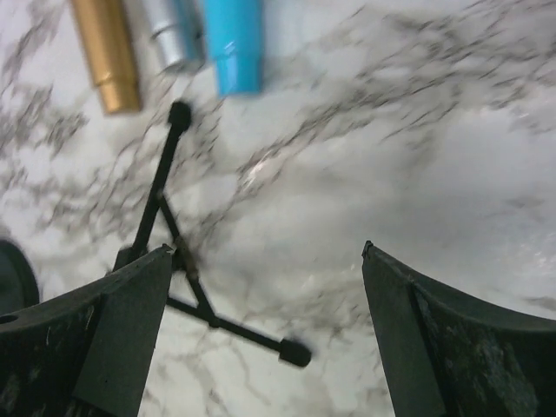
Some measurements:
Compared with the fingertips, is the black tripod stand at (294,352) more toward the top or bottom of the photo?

Bottom

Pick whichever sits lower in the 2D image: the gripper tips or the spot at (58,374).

The spot at (58,374)

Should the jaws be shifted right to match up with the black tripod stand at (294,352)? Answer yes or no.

Yes

